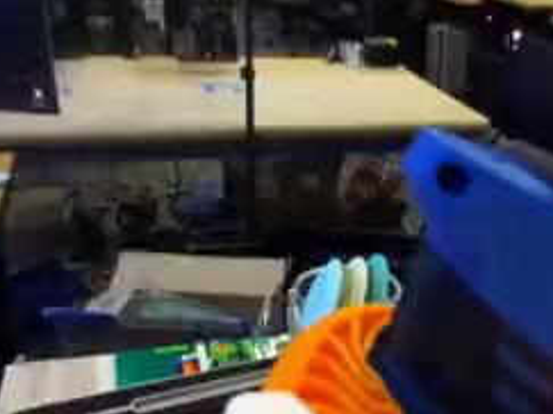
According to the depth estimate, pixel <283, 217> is 2.61 meters from the camera.
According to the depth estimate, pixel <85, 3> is 3.61 meters from the camera.
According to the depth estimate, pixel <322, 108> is 2.43 meters from the camera.
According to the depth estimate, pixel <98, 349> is 1.08 meters from the camera.
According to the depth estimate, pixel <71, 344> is 1.09 meters from the camera.
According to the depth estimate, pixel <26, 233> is 3.13 meters from the camera.
